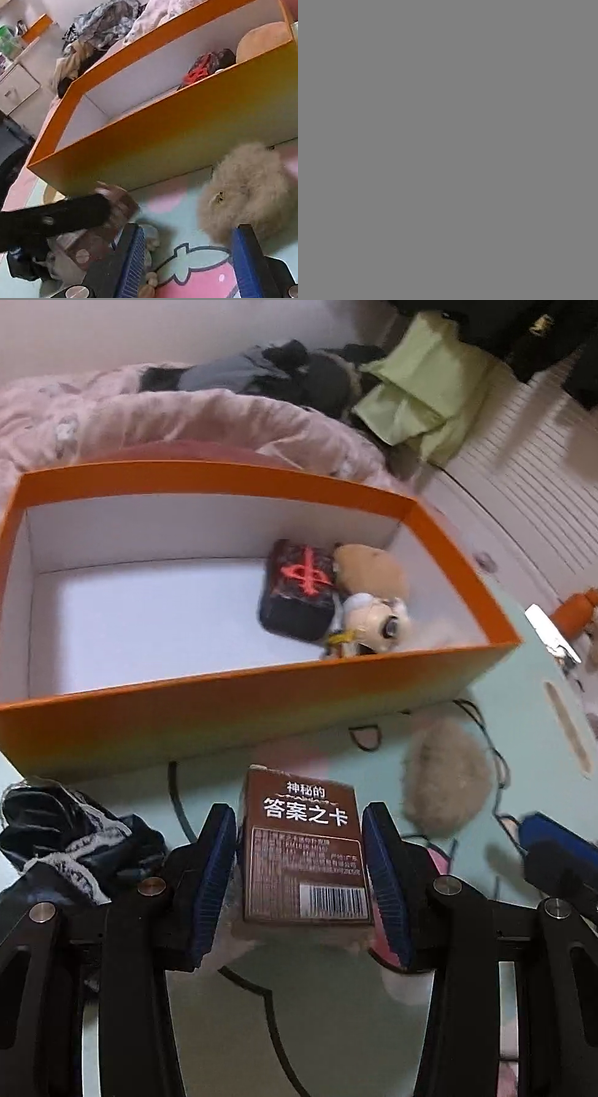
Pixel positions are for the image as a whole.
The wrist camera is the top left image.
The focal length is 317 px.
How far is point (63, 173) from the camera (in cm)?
24.9
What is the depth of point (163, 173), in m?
0.23
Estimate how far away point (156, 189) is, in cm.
24.1
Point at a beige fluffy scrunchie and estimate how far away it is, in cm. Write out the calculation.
Position in the image: (252, 195)
Edge pixels: (224, 246), (273, 149)
Span in the image = √((273 − 224)² + (246 − 149)²) = 109 px
Actual span ≈ 5.5 cm
Depth = focal length × actual span ÷ span in the image = 317 × 5.5 ÷ 109 = 16.0 cm
